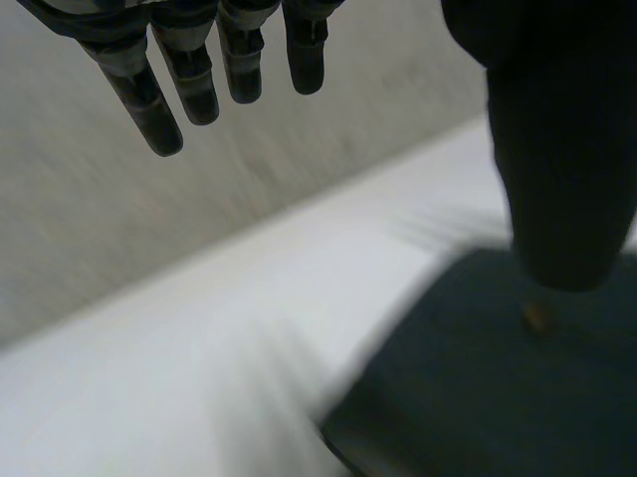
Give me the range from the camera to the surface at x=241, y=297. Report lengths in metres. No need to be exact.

about 0.52 meters

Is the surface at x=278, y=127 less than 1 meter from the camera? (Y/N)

Y

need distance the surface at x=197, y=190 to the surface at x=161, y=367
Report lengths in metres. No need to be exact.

about 0.32 meters

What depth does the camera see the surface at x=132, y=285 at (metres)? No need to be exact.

about 0.66 meters

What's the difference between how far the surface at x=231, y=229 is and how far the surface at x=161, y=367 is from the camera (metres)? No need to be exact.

about 0.27 meters

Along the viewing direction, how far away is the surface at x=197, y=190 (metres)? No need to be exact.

about 0.66 meters

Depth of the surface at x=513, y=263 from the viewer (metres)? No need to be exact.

about 0.33 meters

